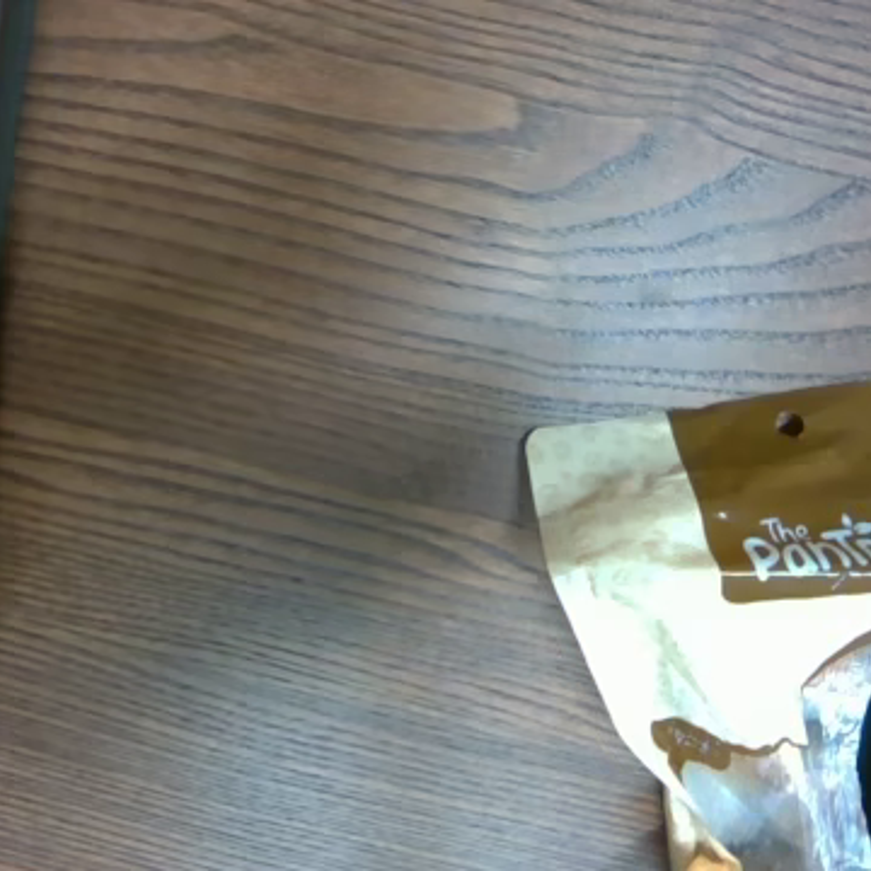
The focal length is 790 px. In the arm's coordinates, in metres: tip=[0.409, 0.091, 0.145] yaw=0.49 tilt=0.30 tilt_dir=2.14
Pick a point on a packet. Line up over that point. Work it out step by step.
Packet: pixel (797, 535)
Spot straight below the gripper: (414, 472)
Offset right in the image ~ 0.106 m
Offset up in the image ~ -0.010 m
Image right, in the arm's axes = (cos(yaw), sin(yaw)) = (cos(0.49), sin(0.49)) = (0.882, 0.471)
Image up, in the arm's axes = (-sin(yaw), cos(yaw)) = (-0.471, 0.882)
Move = offset right * image right + offset up * image up = 0.106 * (0.882, 0.471) + (-0.010) * (-0.471, 0.882) = (0.098, 0.041) m
New position = tip + move = (0.409, 0.091) + (0.098, 0.041) = (0.507, 0.132) m
Length of the move = sqrt(0.098**2 + 0.041**2) = 0.106 m
Already lined up (within 0.02 m)? 0.106 >= 0.02, so no
